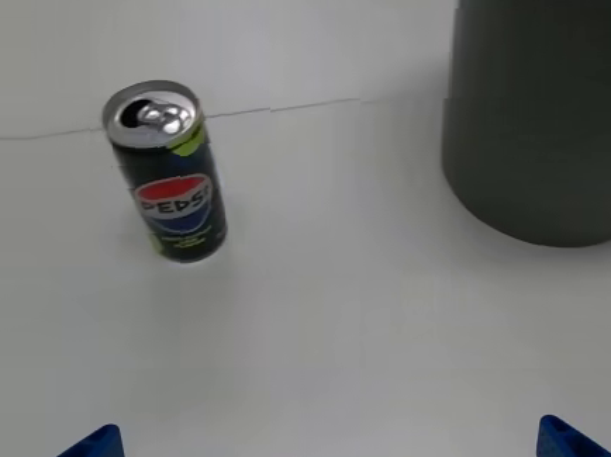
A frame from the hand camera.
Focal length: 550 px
Q: Estimate the can near (162,145)'s real width, not how big it looks in the image. (in millimeters) Tell me briefly.
A: roughly 50 millimeters
Q: What's the distance from my viewpoint to the can near (162,145)? (in millimeters) Tell me briefly.
A: Looks like 283 millimeters.
Q: Looking at this picture, how long is the can near (162,145)? (in millimeters) Answer in a sentence.
A: I'd guess 112 millimeters.
